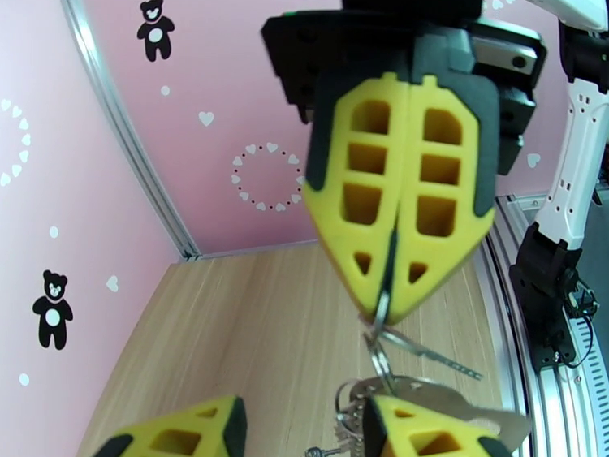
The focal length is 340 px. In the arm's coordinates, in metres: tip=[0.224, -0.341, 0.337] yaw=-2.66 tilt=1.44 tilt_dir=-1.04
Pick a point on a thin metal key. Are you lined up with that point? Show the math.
Thin metal key: at (314, 456)
Going straight down, the gripper lands: below the image
Offset right in the image ≈ -0.094 m
Offset up in the image ≈ 0.096 m
Image right, in the arm's axes = (cos(yaw), sin(yaw)) = (cos(-2.66), sin(-2.66)) = (-0.886, -0.463)
Image up, in the arm's axes = (-sin(yaw), cos(yaw)) = (0.463, -0.886)
Move = offset right × image right + offset up × image up = -0.094 × (-0.886, -0.463) + 0.096 × (0.463, -0.886) = (0.128, -0.042) m
New position = tip + move = (0.224, -0.341) + (0.128, -0.042) = (0.352, -0.383) m
Length of the move = √(0.128² + (-0.042)²) = 0.135 m
Lined up (within 0.02 m)? 0.135 ≥ 0.02, so no
